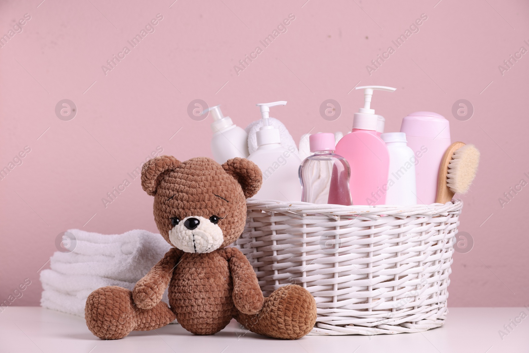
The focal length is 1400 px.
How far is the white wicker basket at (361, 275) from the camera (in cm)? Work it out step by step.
Edge pixels: (233, 244), (454, 244)
Physical span parallel to the image plane ≈ 30.0 cm
Span in the image = 454 − 233 = 221 px
Depth = focal length × physical span ÷ span in the image = 1400 × 30.0 ÷ 221 = 190.0 cm
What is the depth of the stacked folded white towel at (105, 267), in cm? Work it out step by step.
Edge pixels: (41, 305), (170, 245)
Physical span parallel to the image plane ≈ 21.0 cm
Span in the image = √((170 − 41)² + (305 − 245)²) = 142 px
Depth = focal length × physical span ÷ span in the image = 1400 × 21.0 ÷ 142 = 207.0 cm
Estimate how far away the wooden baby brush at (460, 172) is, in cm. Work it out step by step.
Edge pixels: (459, 141), (444, 203)
Physical span parallel to the image plane ≈ 9.1 cm
Span in the image = √((459 − 444)² + (203 − 141)²) = 64 px
Depth = focal length × physical span ÷ span in the image = 1400 × 9.1 ÷ 64 = 199.1 cm
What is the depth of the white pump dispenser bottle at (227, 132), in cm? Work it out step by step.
Edge pixels: (219, 105), (232, 158)
Physical span parallel to the image plane ≈ 8.0 cm
Span in the image = √((232 − 219)² + (158 − 105)²) = 55 px
Depth = focal length × physical span ÷ span in the image = 1400 × 8.0 ÷ 55 = 203.6 cm
